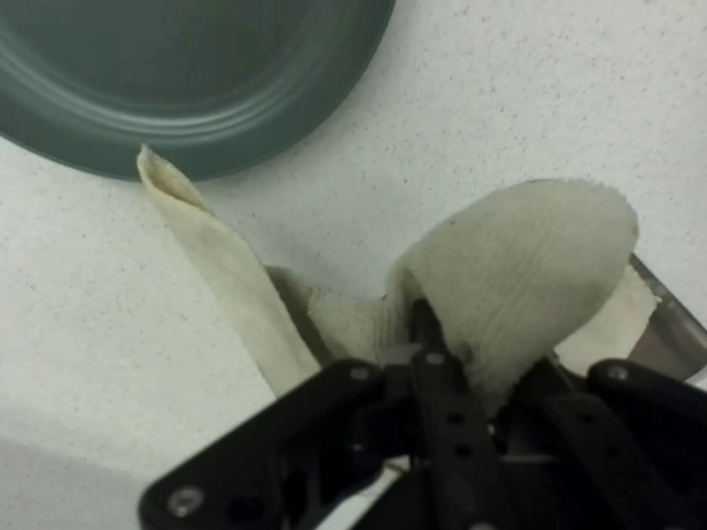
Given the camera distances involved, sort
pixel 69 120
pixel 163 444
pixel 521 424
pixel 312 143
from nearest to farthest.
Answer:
pixel 521 424
pixel 69 120
pixel 312 143
pixel 163 444

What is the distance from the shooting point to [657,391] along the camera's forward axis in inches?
4.45

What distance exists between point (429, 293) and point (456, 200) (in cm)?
24.2

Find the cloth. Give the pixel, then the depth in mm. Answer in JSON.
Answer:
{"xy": [521, 258], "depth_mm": 145}

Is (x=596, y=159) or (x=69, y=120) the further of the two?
(x=596, y=159)

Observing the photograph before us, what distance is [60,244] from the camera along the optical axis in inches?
14.32

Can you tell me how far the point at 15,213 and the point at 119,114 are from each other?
105mm

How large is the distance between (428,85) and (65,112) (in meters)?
0.213

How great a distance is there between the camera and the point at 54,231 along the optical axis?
1.172ft

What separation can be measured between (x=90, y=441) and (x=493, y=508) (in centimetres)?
49.9

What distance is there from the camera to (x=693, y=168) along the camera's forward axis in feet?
1.358

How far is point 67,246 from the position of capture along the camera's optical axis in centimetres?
36.6

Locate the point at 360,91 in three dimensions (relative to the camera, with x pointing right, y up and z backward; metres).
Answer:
(0.004, 0.108, -0.335)

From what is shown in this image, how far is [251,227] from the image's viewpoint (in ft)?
1.243

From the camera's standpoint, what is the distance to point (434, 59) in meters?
0.330

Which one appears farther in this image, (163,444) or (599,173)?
(163,444)

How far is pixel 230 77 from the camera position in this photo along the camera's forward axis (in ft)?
1.016

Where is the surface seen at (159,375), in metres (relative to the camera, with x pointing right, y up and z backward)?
(-0.163, -0.092, -0.451)
